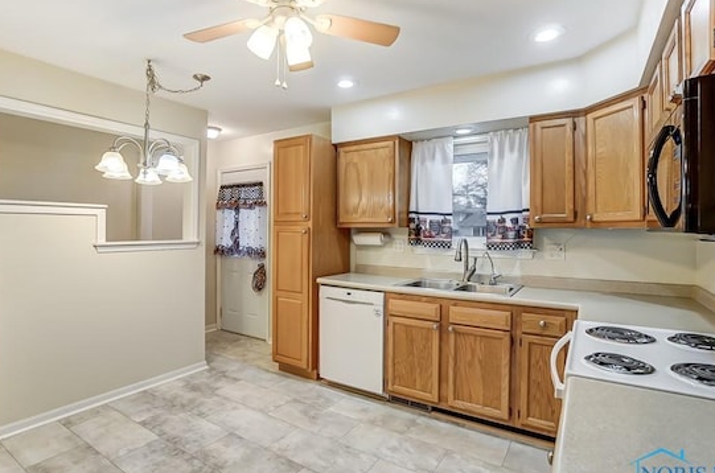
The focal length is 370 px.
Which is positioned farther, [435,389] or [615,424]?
[435,389]

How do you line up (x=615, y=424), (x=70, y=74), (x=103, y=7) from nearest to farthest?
(x=615, y=424) → (x=103, y=7) → (x=70, y=74)

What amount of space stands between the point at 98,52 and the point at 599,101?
10.6 feet

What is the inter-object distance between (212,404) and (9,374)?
1297 millimetres

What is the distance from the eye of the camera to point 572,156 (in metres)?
2.49

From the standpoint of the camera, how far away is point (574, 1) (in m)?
1.84

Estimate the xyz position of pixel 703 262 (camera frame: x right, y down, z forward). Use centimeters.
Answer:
(202, 15, 217)

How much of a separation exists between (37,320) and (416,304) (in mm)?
2661

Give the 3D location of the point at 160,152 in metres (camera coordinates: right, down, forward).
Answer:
(-1.90, -0.81, 3.50)

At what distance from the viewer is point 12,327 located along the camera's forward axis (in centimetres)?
240

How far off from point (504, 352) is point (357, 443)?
3.62 ft

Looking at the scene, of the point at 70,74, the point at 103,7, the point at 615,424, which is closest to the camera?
the point at 615,424

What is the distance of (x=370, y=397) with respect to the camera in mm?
2988

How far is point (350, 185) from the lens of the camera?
3415mm

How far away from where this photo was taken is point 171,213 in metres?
4.26

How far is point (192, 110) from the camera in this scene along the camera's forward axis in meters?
3.43

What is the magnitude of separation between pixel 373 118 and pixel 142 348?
2799mm

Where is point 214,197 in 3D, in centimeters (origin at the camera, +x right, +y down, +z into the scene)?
(-191, -52, 488)

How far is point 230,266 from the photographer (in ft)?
15.9

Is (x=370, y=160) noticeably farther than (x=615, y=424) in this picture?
Yes

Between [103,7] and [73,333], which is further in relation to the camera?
[73,333]

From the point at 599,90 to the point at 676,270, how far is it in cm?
125

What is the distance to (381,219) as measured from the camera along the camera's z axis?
3.25m
